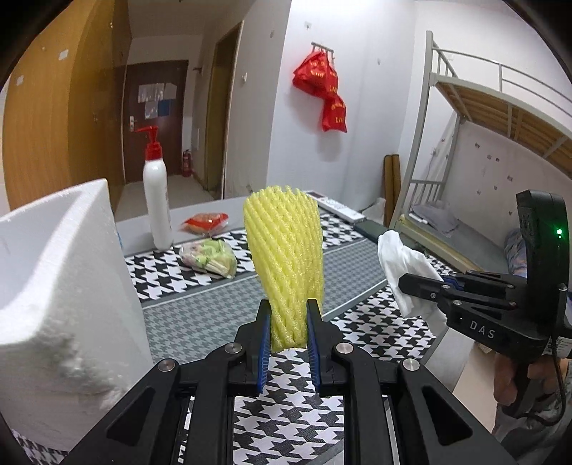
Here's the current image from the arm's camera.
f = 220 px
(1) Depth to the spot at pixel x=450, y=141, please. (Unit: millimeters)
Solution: Somewhere near 1532mm.
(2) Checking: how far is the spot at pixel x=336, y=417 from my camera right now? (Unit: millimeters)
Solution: Looks like 153mm.
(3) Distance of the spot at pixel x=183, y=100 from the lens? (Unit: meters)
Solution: Approximately 2.701m.
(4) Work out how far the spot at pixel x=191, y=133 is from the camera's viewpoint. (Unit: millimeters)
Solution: Around 3032mm.
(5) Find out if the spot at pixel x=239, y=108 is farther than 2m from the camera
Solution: No
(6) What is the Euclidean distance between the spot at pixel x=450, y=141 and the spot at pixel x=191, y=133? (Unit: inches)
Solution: Somewhere around 142.9in.
